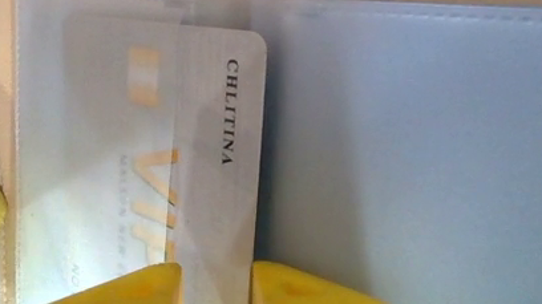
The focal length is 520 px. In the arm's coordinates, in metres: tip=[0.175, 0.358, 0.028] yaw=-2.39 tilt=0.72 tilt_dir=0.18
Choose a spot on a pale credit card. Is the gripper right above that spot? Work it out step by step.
Pale credit card: at (211, 138)
Going straight down, the gripper lands at: (228, 281)
Gap right in the picture ≈ -0.004 m
Gap up in the picture ≈ 0.026 m
Picture right, in the arm's axes = (cos(yaw), sin(yaw)) = (cos(-2.39), sin(-2.39)) = (-0.731, -0.683)
Picture up, in the arm's axes = (-sin(yaw), cos(yaw)) = (0.683, -0.731)
Move = gap right × picture right + gap up × picture up = -0.004 × (-0.731, -0.683) + 0.026 × (0.683, -0.731) = (0.021, -0.016) m
Goal = tip + move = (0.175, 0.358) + (0.021, -0.016) = (0.196, 0.342) m
Length of the move = √(0.021² + (-0.016)²) = 0.026 m
Lined up (within 0.02 m)? 0.026 ≥ 0.02, so no
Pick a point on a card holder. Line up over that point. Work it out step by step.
Card holder: at (451, 178)
Going straight down, the gripper lands at: (228, 281)
Gap right in the picture ≈ 0.035 m
Gap up in the picture ≈ 0.023 m
Picture right, in the arm's axes = (cos(yaw), sin(yaw)) = (cos(-2.39), sin(-2.39)) = (-0.731, -0.683)
Picture up, in the arm's axes = (-sin(yaw), cos(yaw)) = (0.683, -0.731)
Move = gap right × picture right + gap up × picture up = 0.035 × (-0.731, -0.683) + 0.023 × (0.683, -0.731) = (-0.010, -0.041) m
Goal = tip + move = (0.175, 0.358) + (-0.010, -0.041) = (0.165, 0.317) m
Length of the move = √((-0.010)² + (-0.041)²) = 0.042 m
Lined up before moving (within 0.02 m)? 0.042 ≥ 0.02, so no
